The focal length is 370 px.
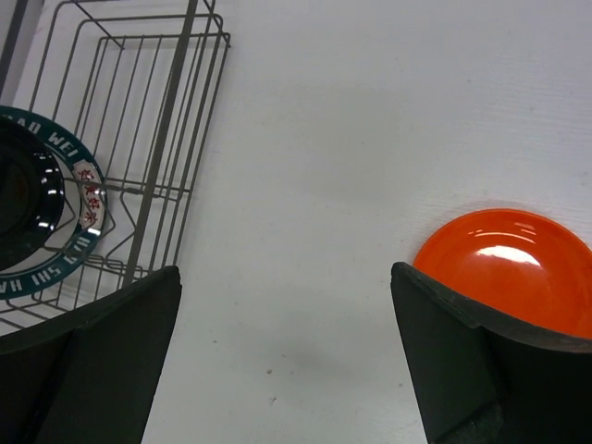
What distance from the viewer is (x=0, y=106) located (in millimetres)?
365

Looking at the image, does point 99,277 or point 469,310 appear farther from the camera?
point 99,277

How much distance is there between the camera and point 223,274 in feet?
1.326

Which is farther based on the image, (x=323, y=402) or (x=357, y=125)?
(x=357, y=125)

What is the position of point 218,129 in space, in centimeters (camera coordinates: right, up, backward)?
(-9.4, 11.3, -43.3)

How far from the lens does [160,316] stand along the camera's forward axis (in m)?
0.126

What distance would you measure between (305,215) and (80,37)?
458 millimetres

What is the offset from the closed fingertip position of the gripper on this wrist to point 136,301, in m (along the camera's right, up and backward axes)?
(-0.043, -0.004, 0.040)

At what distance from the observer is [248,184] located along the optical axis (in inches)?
16.13

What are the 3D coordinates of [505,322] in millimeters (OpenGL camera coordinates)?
(49, -23, -85)

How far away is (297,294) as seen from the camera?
0.373 metres

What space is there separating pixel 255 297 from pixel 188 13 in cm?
28.3

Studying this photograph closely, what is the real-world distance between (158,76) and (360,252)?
35.0 cm

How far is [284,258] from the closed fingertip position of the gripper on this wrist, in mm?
235

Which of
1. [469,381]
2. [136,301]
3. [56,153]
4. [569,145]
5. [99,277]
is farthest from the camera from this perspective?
[99,277]

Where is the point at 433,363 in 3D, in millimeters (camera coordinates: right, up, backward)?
(38, -40, -103)

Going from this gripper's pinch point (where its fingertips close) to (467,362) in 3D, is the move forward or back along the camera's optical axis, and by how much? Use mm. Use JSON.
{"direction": "back", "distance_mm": 67}

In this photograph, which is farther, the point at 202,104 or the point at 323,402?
the point at 202,104

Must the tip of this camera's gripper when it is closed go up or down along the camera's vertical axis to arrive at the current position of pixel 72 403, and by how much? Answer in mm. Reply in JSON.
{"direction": "down", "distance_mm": 20}

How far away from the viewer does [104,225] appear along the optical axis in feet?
1.510

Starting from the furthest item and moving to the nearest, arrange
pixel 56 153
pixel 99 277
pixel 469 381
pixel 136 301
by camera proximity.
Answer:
pixel 99 277 > pixel 56 153 > pixel 136 301 > pixel 469 381

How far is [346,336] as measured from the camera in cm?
35.1

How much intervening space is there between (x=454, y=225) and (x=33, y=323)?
1.754 ft

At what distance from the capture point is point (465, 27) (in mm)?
357

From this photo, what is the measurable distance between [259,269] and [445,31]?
308 millimetres

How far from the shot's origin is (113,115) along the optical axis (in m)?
0.493

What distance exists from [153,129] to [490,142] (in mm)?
389
